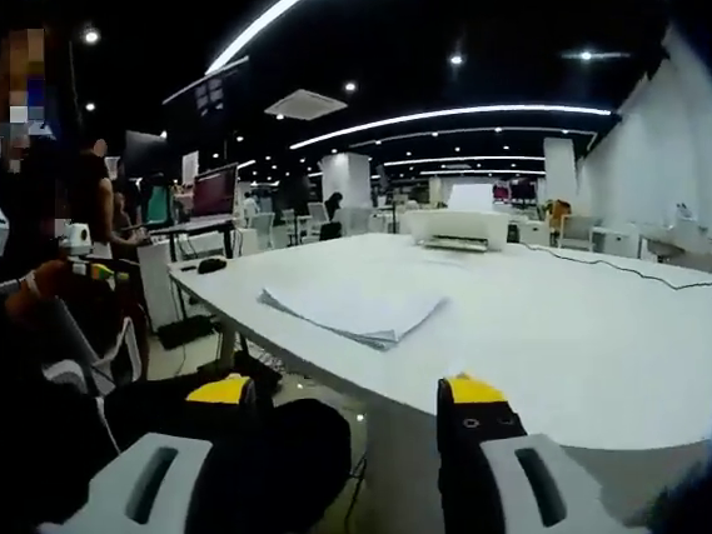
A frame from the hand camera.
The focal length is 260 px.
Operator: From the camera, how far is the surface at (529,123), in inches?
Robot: 152 in, roughly.
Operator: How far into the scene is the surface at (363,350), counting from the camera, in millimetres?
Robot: It's 299 mm away.
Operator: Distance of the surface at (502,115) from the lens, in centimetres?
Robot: Close to 387 cm.
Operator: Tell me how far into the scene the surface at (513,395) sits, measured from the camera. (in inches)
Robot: It's about 7 in away.
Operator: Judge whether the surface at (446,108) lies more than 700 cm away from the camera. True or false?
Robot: False.
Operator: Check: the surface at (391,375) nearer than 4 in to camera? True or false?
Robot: False.
